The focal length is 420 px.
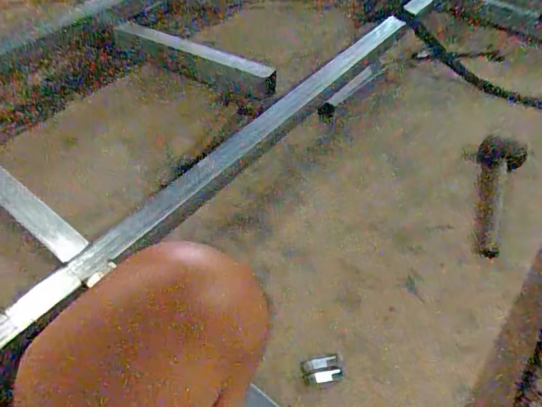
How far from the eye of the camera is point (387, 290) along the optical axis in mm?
785

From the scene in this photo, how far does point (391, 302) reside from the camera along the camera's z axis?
2.524 feet

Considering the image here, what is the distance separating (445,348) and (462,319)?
7.9 cm

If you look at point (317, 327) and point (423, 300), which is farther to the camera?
point (423, 300)

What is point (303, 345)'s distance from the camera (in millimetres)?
706

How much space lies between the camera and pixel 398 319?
75.3 centimetres

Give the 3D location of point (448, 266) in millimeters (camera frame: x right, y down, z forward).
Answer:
(368, 130, 865)

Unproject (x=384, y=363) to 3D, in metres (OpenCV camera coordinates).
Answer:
(0.191, 0.269, 0.701)

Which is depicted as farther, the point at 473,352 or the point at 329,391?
the point at 473,352

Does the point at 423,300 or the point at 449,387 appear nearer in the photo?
the point at 449,387

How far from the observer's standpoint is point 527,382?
73.5 centimetres

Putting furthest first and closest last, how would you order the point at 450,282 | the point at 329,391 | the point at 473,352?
the point at 450,282
the point at 473,352
the point at 329,391

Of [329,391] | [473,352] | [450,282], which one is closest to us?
[329,391]

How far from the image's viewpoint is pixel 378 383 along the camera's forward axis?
685 millimetres

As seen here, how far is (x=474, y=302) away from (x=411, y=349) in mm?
192

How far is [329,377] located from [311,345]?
0.191 ft

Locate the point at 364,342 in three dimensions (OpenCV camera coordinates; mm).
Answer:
(159, 238, 714)

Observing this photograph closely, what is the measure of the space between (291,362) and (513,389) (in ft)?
1.29

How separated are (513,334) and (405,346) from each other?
0.738 feet

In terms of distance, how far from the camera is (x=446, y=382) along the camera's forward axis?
2.300 ft

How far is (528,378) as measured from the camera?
0.74 metres

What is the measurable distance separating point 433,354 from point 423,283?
14.7 cm

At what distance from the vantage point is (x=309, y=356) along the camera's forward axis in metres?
0.70
